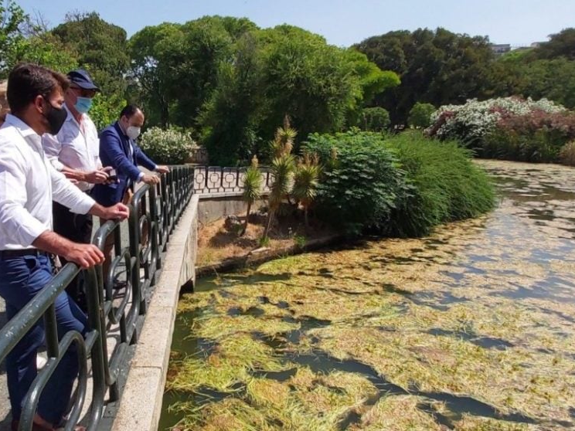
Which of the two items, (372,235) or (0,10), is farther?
(372,235)

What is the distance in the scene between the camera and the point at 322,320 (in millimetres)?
5691

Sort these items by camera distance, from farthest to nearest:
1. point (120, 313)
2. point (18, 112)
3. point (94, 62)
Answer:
point (94, 62), point (120, 313), point (18, 112)

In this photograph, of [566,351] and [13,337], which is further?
[566,351]

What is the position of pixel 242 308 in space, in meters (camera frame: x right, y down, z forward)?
(-0.55, 1.14, 6.05)

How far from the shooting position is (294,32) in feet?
90.9

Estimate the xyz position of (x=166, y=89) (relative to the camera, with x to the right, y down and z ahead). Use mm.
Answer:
(-5898, -6128, 24098)

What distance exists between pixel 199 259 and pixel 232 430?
13.8ft

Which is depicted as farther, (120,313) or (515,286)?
(515,286)

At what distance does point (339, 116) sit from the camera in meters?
17.6

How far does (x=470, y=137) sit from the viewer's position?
2761cm

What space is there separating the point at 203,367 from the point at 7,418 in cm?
234

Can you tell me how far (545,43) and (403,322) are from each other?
55.3 meters

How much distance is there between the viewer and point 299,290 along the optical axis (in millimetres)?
6768

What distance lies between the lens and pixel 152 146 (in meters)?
17.9

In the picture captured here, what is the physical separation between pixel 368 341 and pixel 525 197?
11416 millimetres

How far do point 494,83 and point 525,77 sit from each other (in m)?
3.07

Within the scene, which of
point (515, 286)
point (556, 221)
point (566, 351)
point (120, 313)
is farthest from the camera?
point (556, 221)

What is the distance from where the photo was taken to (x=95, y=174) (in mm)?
2968

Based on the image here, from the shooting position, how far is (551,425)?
3.74 meters

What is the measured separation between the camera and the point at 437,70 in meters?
40.7

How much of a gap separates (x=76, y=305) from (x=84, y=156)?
1.24 m

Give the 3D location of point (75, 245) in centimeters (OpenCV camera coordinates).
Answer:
(-76, 11, 178)
